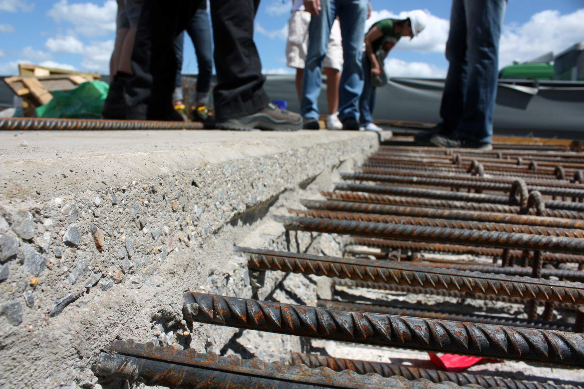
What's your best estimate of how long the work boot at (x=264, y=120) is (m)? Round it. roughly 0.3 m
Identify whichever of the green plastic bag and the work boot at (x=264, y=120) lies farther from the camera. the green plastic bag
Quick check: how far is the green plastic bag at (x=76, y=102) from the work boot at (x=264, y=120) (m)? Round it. roughly 1.5 m
